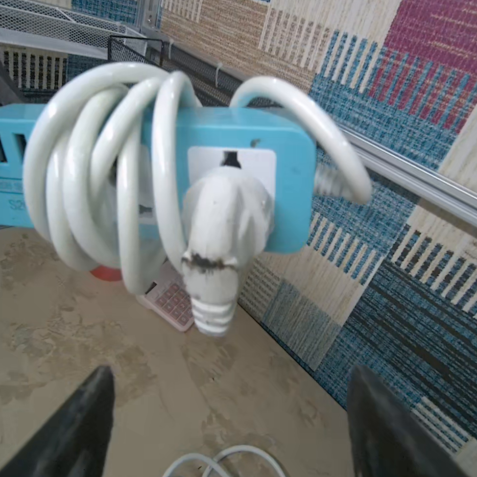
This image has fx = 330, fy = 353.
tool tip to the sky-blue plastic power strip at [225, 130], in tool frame Left: 0.4 cm; up: 5.4 cm; forward: 6.5 cm.
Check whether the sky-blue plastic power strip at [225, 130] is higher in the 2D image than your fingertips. Yes.
